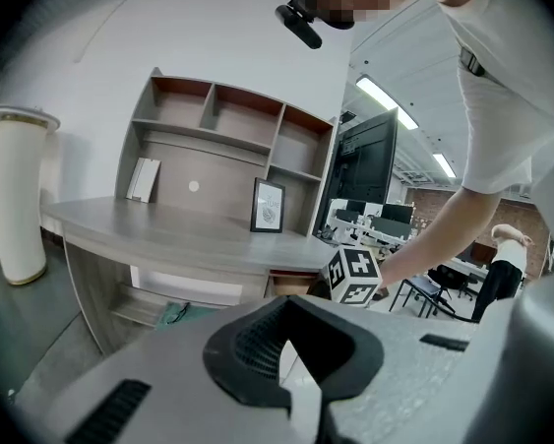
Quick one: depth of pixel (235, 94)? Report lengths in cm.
roughly 52.2 centimetres

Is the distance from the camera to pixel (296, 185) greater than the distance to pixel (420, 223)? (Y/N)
N

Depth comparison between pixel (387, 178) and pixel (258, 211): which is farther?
pixel (387, 178)

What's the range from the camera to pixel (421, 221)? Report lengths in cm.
roughly 172.0 centimetres

